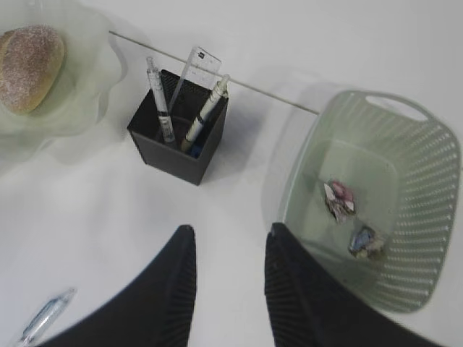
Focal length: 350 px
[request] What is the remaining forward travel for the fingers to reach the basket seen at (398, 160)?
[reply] It's 29.7cm.
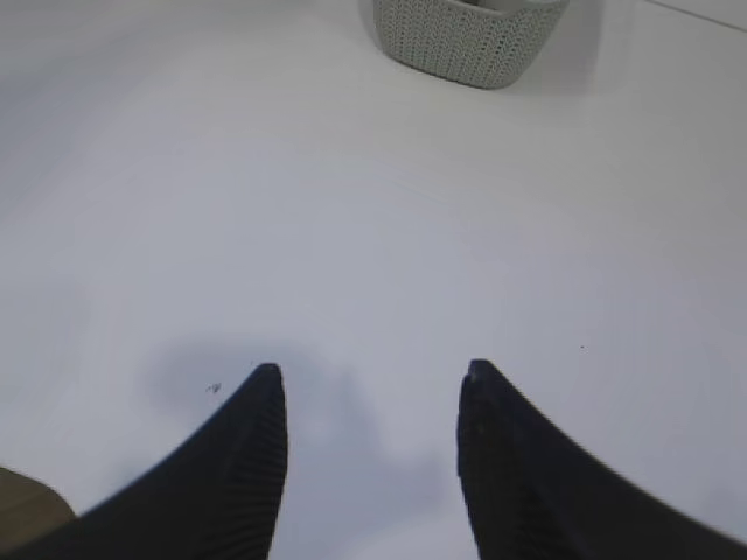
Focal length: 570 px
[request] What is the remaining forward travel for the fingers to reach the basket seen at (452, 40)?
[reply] It's 35.8cm.
